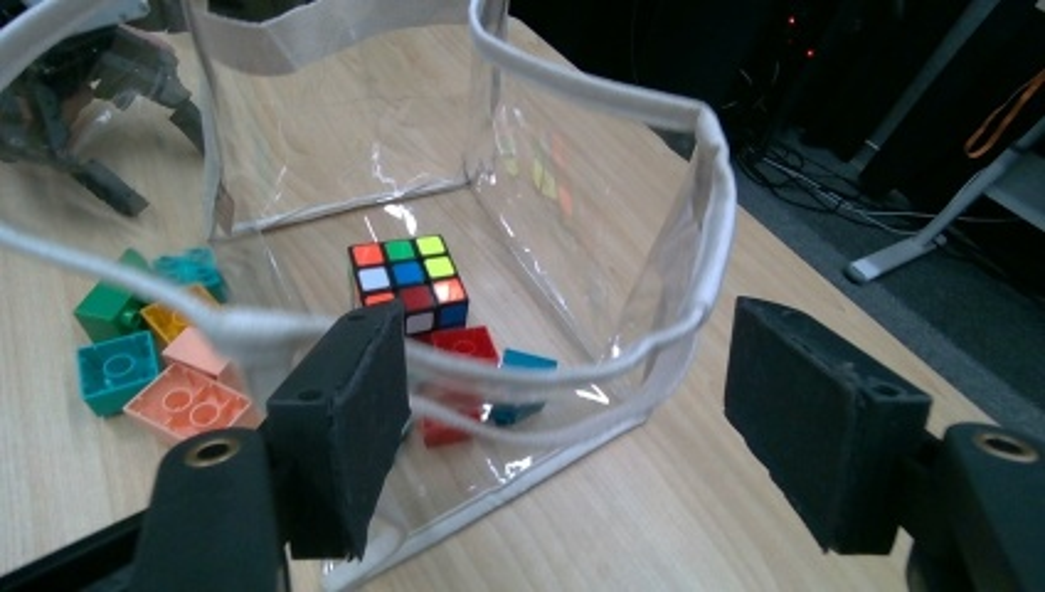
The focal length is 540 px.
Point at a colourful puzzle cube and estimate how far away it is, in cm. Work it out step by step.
Pixel: (405, 270)
Edge pixels: (358, 294), (460, 277)
Size in the image = √((460 − 358)² + (294 − 277)²) = 103 px
Real size ≈ 5.6 cm
Depth = focal length × real size ÷ size in the image = 540 × 5.6 ÷ 103 = 29.4 cm
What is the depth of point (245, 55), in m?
0.235
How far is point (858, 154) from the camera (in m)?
1.979
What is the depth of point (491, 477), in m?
0.289
